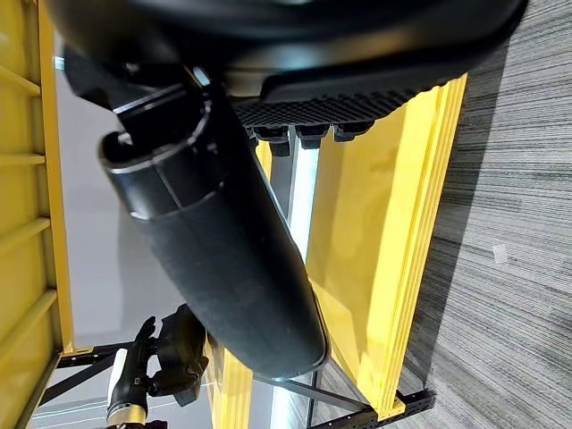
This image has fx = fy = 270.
the spot at x=416, y=198 depth estimate = 51.4 cm
proximity winner the spot at x=497, y=387 vs the spot at x=309, y=120 = the spot at x=309, y=120
the spot at x=276, y=336 depth value = 7.6 cm
the spot at x=309, y=120 / the spot at x=302, y=289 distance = 5.0 cm
3D distance between the spot at x=497, y=387 and the spot at x=416, y=198 = 47.6 cm
the spot at x=543, y=272/the spot at x=302, y=289 farther from lens = the spot at x=543, y=272
